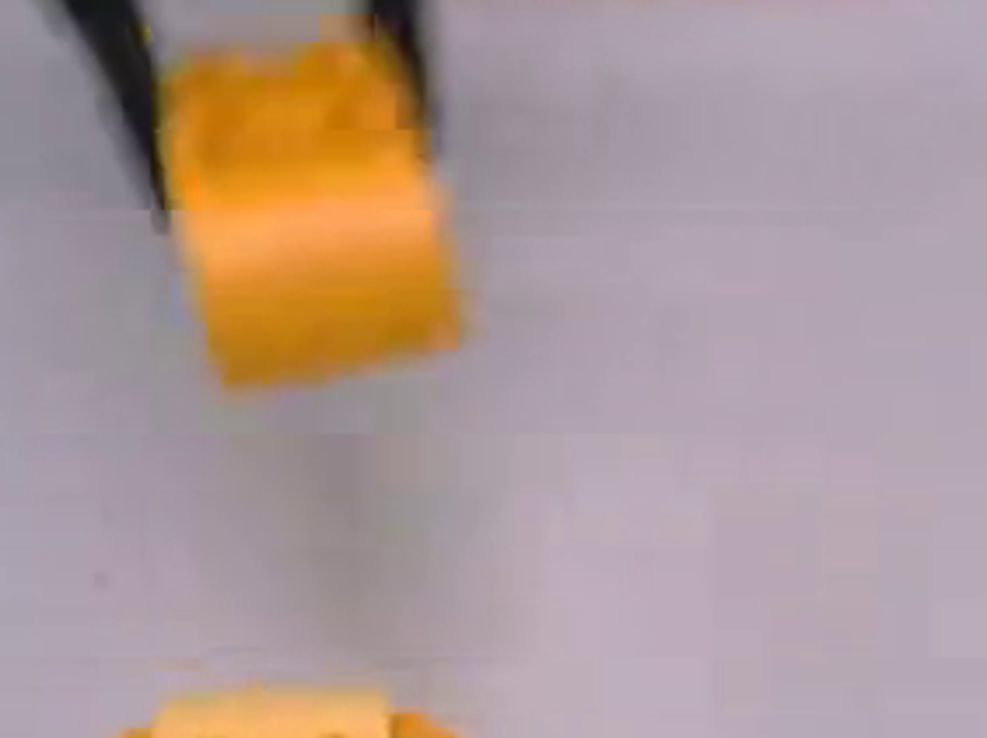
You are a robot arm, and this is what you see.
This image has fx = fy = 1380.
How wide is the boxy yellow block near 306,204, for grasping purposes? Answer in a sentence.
For the boxy yellow block near 306,204, the width is 3.3 cm.
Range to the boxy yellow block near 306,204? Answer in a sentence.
The scene depth at the boxy yellow block near 306,204 is 17.2 cm.
